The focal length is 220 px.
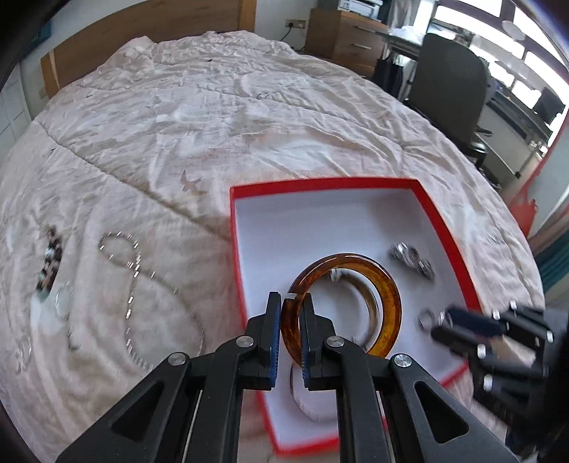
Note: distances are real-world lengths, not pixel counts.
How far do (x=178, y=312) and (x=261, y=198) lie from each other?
0.394ft

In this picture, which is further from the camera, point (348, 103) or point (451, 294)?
point (348, 103)

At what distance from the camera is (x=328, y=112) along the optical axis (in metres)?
0.343

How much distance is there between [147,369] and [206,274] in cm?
9.5

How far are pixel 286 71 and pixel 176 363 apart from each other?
70.9 centimetres

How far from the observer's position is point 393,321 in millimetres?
120

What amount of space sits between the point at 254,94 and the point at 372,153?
28.2cm

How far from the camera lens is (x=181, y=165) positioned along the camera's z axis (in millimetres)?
223

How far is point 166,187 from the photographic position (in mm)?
204

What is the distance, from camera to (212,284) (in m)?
0.164

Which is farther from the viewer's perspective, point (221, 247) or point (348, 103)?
point (348, 103)

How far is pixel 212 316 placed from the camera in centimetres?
15.1

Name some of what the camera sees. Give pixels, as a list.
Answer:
- amber bangle (385, 313)

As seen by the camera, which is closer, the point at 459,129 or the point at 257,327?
the point at 257,327

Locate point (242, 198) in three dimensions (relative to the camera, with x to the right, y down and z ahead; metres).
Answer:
(-0.041, -0.038, 0.186)

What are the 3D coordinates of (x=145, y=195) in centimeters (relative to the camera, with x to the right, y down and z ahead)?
(-15.5, -5.1, 19.6)

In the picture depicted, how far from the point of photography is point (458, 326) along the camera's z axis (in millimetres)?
129

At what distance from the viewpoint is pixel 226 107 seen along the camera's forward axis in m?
0.336
